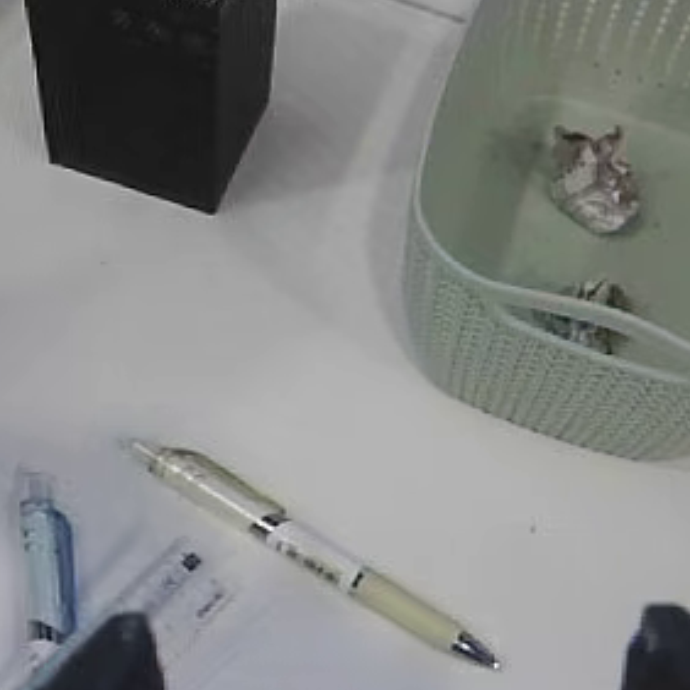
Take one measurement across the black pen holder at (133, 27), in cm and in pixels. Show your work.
Actual span ≈ 9.5 cm
Endpoints: (30, 20), (274, 37)
Apparent span = √((274 - 30)² + (37 - 20)²) = 245 px
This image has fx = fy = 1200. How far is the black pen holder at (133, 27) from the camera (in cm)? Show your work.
Distance = focal length · actual span / apparent span = 1200 · 9.5 / 245 = 46.5 cm
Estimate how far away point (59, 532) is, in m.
0.403
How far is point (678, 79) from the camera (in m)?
0.531
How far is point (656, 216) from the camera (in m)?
0.519
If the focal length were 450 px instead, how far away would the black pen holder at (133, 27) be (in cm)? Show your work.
Distance = focal length · actual span / apparent span = 450 · 9.5 / 245 = 17.4 cm
